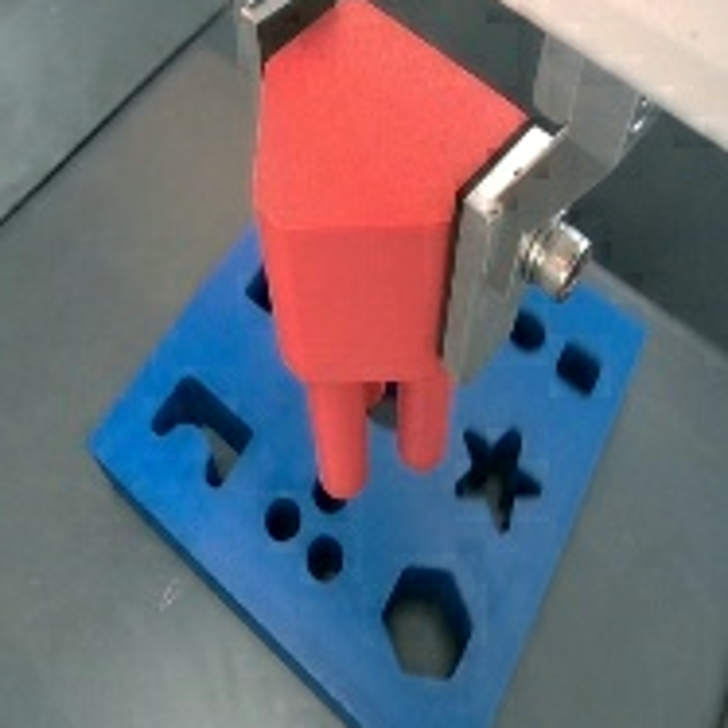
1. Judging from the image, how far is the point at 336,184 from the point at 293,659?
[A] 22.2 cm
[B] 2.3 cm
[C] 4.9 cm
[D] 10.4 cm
[A]
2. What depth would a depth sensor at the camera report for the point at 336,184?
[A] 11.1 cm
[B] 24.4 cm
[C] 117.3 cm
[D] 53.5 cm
[A]
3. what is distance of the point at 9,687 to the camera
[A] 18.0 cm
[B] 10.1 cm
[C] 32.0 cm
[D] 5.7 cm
[C]
